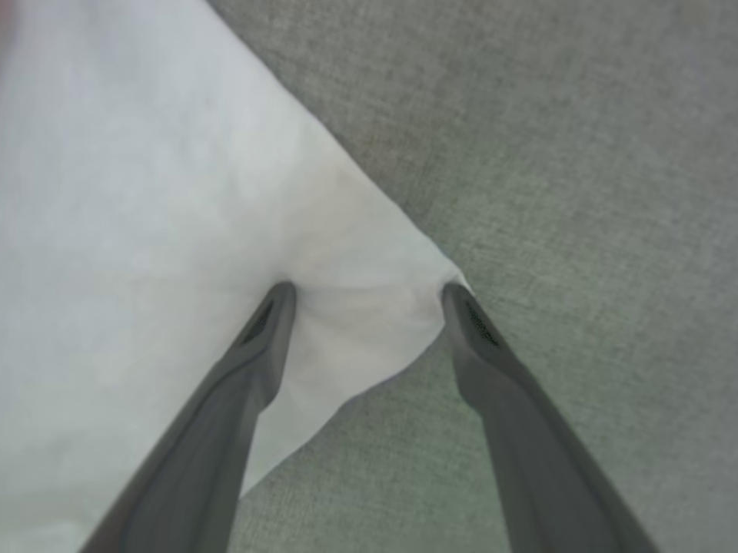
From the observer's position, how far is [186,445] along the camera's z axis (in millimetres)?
63

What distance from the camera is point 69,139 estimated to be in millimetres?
91

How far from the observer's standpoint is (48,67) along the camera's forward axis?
9.1 centimetres

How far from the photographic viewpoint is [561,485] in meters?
0.059

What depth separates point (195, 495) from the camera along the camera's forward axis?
5.9 cm
